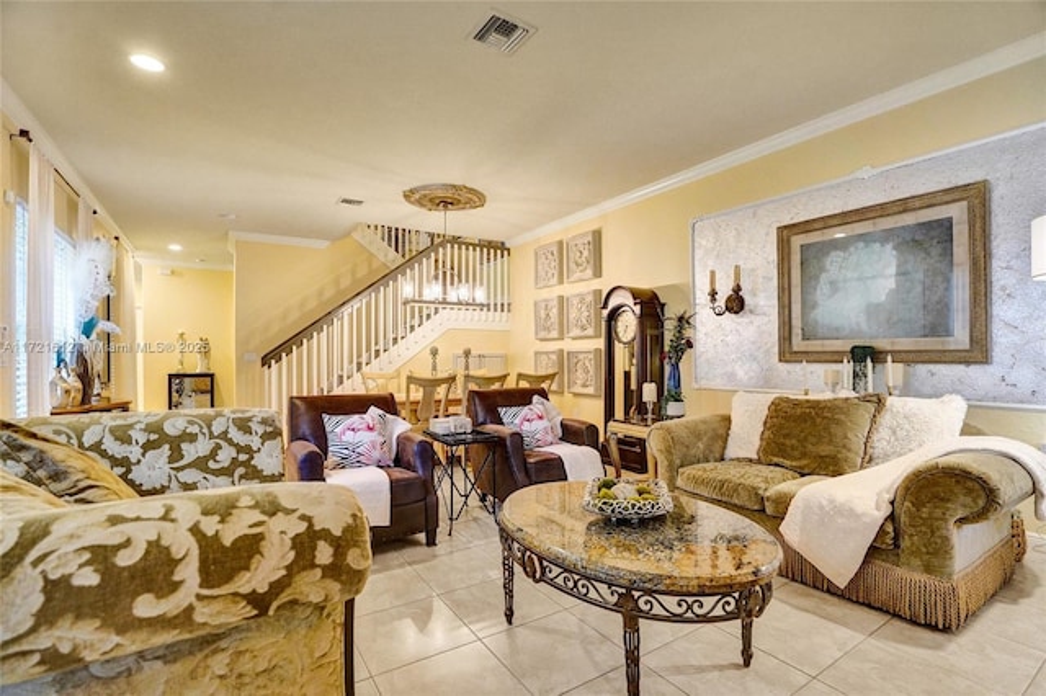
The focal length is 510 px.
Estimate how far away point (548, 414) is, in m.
4.047
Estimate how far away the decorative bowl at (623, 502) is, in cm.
190.7
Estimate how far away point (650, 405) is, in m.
4.191
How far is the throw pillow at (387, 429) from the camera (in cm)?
342.0
